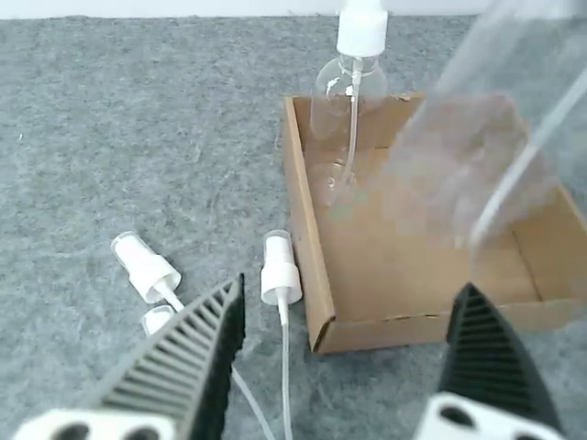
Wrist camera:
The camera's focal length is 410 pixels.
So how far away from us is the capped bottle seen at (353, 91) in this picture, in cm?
23.7 cm
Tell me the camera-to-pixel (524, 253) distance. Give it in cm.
28.7 cm
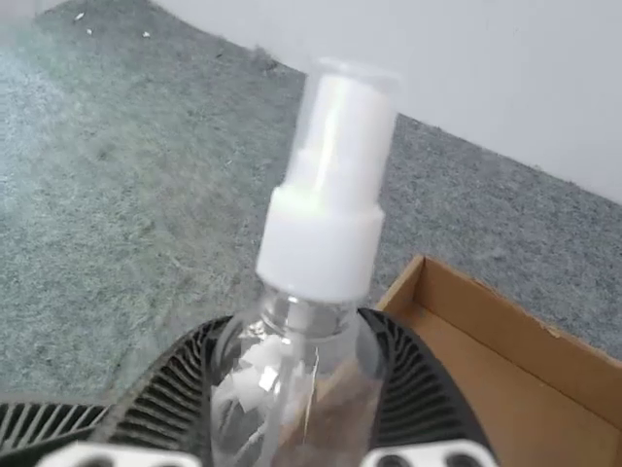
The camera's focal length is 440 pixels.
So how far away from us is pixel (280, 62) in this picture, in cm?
56.1 cm
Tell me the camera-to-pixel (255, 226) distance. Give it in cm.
38.4 cm
